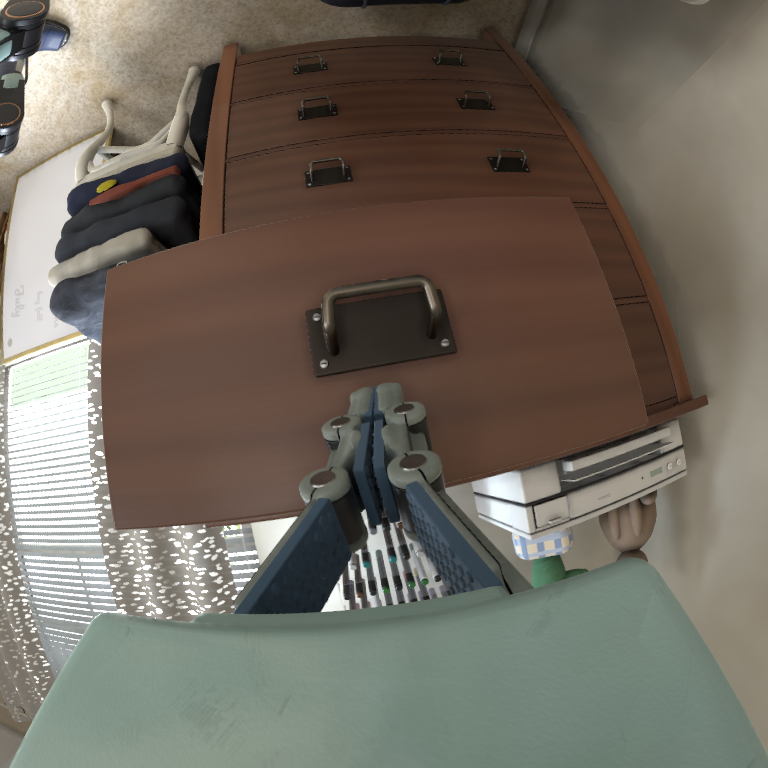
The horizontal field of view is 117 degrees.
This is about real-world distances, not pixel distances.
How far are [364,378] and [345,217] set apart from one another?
0.383 ft

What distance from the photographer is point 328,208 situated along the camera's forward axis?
60.9cm

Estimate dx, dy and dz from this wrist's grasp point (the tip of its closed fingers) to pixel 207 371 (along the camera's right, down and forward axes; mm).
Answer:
(-109, -26, 49)

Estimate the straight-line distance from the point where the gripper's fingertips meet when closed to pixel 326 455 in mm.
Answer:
58

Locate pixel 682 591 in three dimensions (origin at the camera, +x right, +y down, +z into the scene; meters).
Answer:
(0.810, 0.563, 0.682)

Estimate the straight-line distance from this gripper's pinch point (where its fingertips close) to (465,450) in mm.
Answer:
72

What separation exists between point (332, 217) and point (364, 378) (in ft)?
0.388

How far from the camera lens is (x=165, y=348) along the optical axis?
0.220 meters

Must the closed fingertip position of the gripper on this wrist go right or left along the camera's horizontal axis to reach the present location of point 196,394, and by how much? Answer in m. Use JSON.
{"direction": "left", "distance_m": 0.115}

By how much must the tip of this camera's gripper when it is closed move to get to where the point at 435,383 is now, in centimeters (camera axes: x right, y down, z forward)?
(3.3, -1.8, 5.5)

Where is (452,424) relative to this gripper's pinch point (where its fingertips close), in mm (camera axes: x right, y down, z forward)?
(42, 6, 50)

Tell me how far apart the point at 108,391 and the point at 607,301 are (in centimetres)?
36.6

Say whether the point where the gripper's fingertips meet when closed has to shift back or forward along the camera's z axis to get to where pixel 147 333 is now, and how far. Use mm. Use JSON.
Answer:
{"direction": "forward", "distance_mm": 52}

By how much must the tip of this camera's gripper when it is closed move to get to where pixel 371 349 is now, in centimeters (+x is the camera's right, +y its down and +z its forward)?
(-0.6, -3.9, 5.4)

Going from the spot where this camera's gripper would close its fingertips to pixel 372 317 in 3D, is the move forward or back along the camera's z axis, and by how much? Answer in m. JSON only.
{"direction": "forward", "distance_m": 0.058}

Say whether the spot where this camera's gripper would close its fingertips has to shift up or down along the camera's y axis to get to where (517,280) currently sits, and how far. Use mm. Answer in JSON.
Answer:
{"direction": "up", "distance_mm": 90}

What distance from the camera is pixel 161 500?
0.200 m

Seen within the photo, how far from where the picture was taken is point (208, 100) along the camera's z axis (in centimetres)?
72.8

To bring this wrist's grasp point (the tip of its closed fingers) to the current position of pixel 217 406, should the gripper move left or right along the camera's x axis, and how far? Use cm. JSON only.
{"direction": "left", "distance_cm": 10.0}

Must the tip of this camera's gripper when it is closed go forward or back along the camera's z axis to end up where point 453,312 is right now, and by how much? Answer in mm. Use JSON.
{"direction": "forward", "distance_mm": 65}
